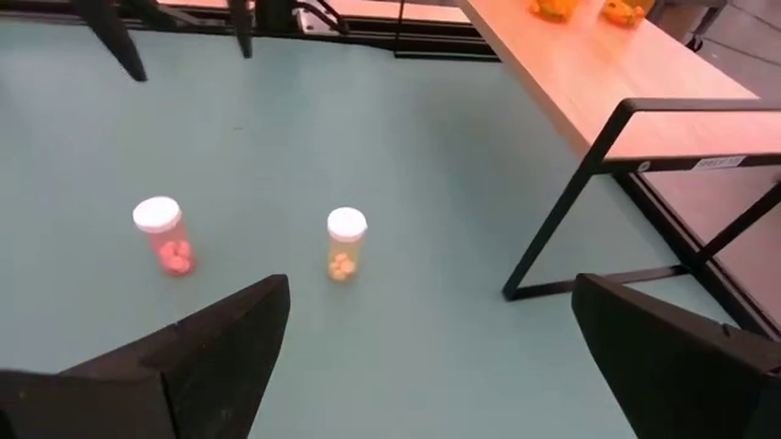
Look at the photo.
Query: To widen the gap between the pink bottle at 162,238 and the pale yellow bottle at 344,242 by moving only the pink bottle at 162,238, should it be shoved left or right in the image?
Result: left
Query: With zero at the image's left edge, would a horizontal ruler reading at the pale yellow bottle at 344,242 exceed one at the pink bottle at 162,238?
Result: yes
